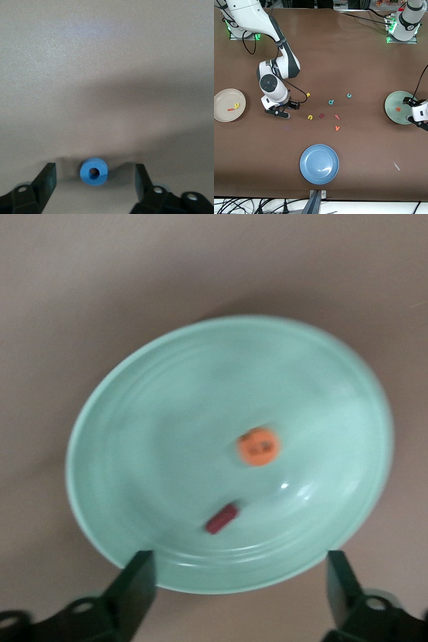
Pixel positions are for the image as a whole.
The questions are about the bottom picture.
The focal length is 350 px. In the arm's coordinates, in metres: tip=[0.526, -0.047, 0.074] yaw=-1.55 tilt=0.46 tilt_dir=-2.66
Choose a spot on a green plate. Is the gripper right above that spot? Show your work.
Green plate: pixel (153, 438)
Spot straight below the gripper: (222, 472)
Gap right in the picture ~ -0.039 m
Gap up in the picture ~ 0.032 m
Picture right, in the arm's axes = (cos(yaw), sin(yaw)) = (cos(-1.55), sin(-1.55)) = (0.021, -1.000)
Picture up, in the arm's axes = (-sin(yaw), cos(yaw)) = (1.000, 0.021)
Move = gap right * picture right + gap up * picture up = -0.039 * (0.021, -1.000) + 0.032 * (1.000, 0.021) = (0.031, 0.040) m
Target = tip + move = (0.526, -0.047) + (0.031, 0.040) = (0.557, -0.007) m
Length of the move = sqrt(0.031**2 + 0.040**2) = 0.051 m
Lined up (within 0.02 m)? 0.051 >= 0.02, so no
